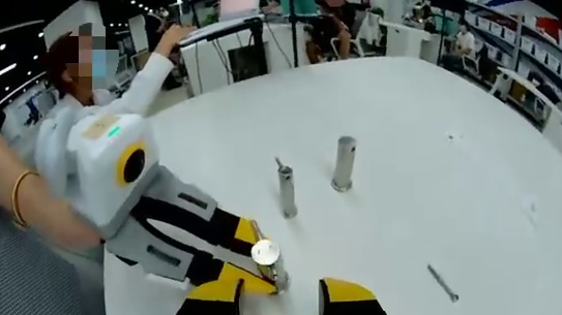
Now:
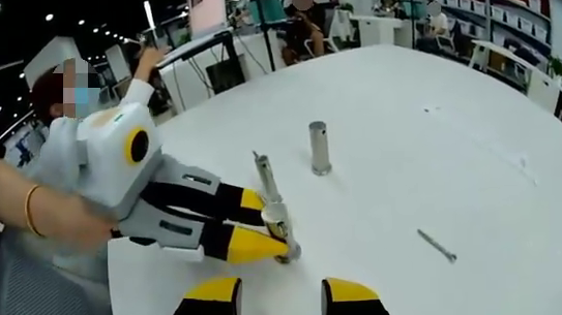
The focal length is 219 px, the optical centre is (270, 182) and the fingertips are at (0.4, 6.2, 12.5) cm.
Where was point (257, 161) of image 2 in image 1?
[280, 172]
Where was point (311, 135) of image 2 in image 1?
[339, 150]
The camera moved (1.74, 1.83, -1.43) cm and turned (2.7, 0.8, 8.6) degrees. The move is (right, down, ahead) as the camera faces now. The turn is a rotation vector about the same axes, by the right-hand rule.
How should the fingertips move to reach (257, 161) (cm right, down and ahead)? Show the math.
In image 1: (280, 172)
Lens distortion: small
Without the rotation = (280, 172) rotated by (-2.7, -0.8, -8.6) degrees = (276, 181)
Parallax in y = 181 - 161 = 20 px
Pixels from centre = 181 - 182 = -1 px
Depth = (focal length * move down - pixels from centre * move ahead) / parallax = (219 * 1.83 - (-1) * (-1.43)) / 20 = (400.77 - 1.43) / 20 = 399.34 / 20 = 20.0 cm
Right of the camera = (x - centre x) * depth / focal length = (257 - 270) * 20.0 / 219 = -1.2 cm
Down from the camera = (y - centre y) * depth / focal length = (161 - 182) * 20.0 / 219 = -1.9 cm
From the fingertips = (right, down, depth) - fingertips = (-1.2, -1.9, 20.0) - (0.4, 6.2, 12.5) = (-1.6, -8.1, 7.5) cm
Would closing now pinch that exact spot? no
